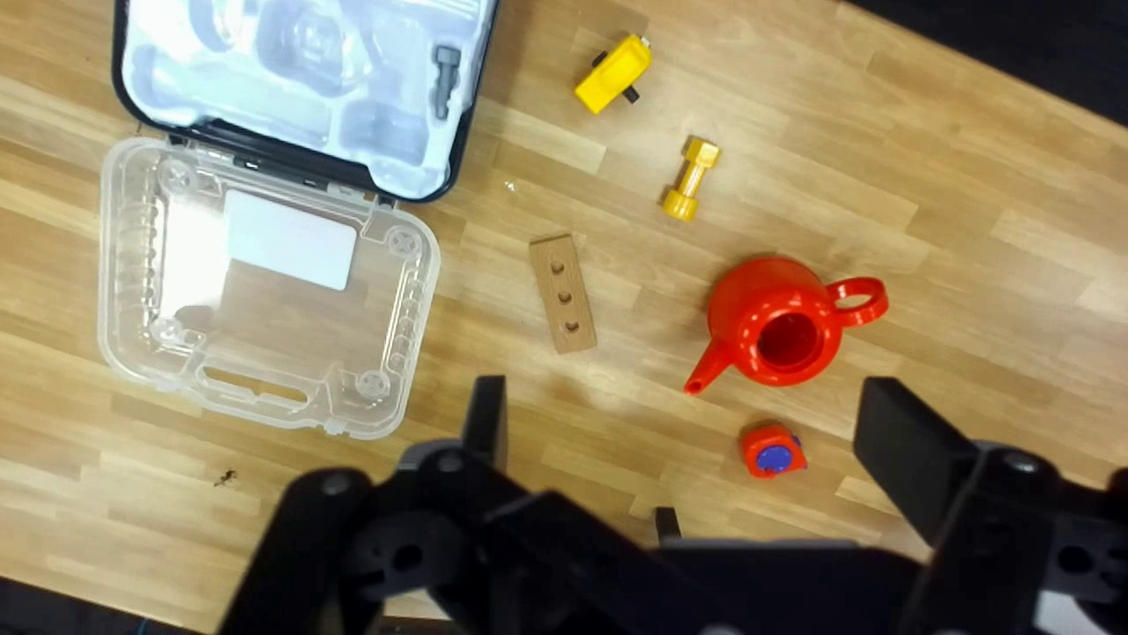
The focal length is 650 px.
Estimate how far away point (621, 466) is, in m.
0.695
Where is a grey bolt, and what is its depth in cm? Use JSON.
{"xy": [445, 81], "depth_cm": 50.8}
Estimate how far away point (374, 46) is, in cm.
50.3
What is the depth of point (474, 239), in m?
0.603
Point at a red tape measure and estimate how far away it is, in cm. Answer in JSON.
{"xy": [769, 451], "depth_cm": 63.2}
